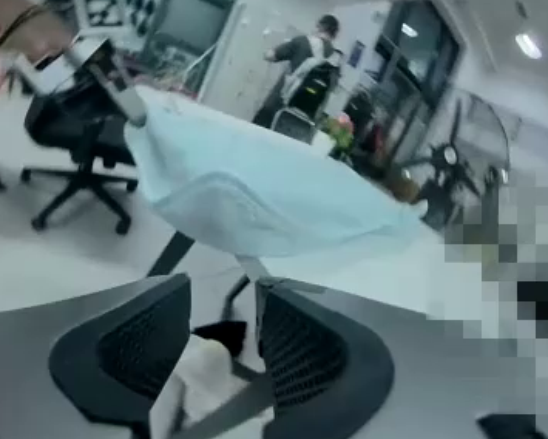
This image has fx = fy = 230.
How far into the scene is the spot at (189, 14), counting from the camera? Answer in feet. Just the number.
7.3
Estimate the distance between the camera and the spot at (70, 210). Answer in feet. Just the number.
2.8
Could you work out the distance between the spot at (431, 113) and the spot at (115, 181)? Answer in feet. Just the number.
24.2
which is deeper the spot at (226, 82) or the spot at (372, 139)
spot at (372, 139)
Depth check: which is nearer the camera, the spot at (115, 181) or the spot at (431, 113)?
spot at (115, 181)
How far does the spot at (207, 262) lie from the point of view of this shot? Answer in feet. Just the number.
3.9
